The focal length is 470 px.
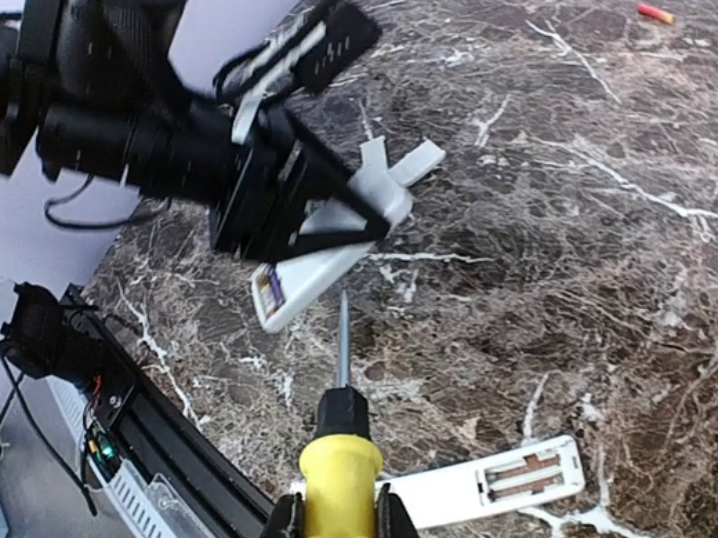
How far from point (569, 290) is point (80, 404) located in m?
0.542

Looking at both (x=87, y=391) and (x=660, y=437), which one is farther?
(x=87, y=391)

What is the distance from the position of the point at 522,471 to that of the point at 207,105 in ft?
0.898

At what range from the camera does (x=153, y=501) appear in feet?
1.223

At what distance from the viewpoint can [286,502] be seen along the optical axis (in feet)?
0.273

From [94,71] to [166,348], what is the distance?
362 millimetres

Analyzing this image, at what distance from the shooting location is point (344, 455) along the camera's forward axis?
0.313 ft

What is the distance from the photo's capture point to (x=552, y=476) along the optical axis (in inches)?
9.40

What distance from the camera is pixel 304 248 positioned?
0.266 metres

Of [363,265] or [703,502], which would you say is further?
[363,265]

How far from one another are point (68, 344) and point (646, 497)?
0.551 meters

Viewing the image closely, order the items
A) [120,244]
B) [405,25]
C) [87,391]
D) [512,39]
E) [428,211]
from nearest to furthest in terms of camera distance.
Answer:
1. [428,211]
2. [512,39]
3. [87,391]
4. [405,25]
5. [120,244]

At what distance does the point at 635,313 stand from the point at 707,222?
0.297ft

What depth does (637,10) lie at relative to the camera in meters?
0.389

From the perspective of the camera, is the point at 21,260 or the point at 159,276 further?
the point at 21,260

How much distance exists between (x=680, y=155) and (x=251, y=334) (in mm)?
396

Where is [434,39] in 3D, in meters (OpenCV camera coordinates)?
(0.091, -0.271, 0.509)

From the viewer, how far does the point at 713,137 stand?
0.295 m

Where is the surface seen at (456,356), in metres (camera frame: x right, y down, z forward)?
(0.068, 0.061, 0.322)

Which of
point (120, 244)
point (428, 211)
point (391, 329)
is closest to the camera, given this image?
point (391, 329)

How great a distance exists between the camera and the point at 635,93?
347 millimetres

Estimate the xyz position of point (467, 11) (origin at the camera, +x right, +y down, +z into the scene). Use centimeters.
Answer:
(13.5, -31.3, 51.0)

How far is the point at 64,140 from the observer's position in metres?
0.189
